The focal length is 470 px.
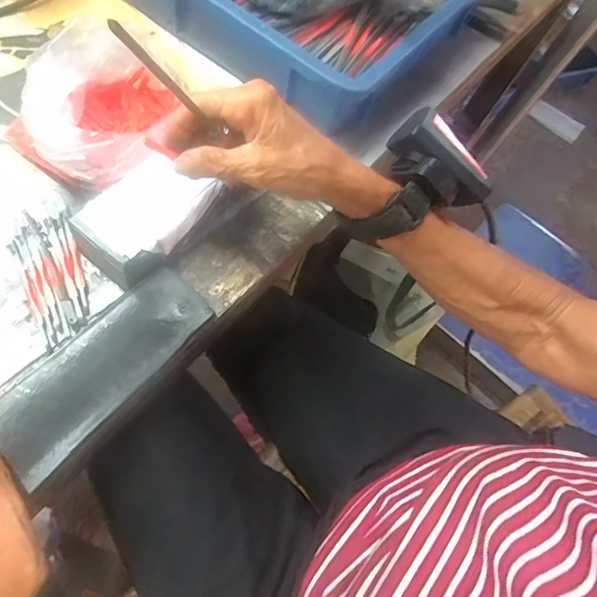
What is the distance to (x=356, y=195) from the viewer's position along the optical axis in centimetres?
30.7

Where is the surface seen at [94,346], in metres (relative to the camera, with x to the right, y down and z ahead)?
(-0.141, 0.033, 0.314)

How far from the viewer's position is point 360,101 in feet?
1.323

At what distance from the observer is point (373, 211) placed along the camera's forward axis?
32.3 centimetres

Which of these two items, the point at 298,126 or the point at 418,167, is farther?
the point at 418,167

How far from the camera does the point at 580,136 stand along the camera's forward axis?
1.552 meters

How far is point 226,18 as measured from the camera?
1.341ft

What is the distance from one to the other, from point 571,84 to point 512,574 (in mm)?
1715

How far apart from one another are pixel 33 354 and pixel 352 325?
85.2 cm

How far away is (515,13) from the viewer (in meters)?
0.610

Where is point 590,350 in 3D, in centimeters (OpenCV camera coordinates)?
(18.2, 3.1, 33.2)

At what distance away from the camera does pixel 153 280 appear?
34.8 centimetres

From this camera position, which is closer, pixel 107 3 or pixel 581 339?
pixel 581 339

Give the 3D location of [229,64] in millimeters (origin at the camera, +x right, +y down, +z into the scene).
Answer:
(-71, -240, 466)

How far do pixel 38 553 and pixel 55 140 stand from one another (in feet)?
0.868

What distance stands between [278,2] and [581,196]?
4.094 ft

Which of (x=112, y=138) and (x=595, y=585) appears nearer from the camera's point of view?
(x=595, y=585)

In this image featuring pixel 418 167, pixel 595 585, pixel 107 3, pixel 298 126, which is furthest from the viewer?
pixel 107 3

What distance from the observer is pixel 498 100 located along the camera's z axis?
46.33 inches

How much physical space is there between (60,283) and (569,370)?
0.363m

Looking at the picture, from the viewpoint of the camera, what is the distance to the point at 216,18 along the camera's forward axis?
1.371ft

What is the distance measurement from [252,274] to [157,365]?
0.354 feet

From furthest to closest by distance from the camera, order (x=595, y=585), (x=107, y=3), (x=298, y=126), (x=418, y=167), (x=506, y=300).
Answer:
(x=107, y=3)
(x=506, y=300)
(x=418, y=167)
(x=298, y=126)
(x=595, y=585)
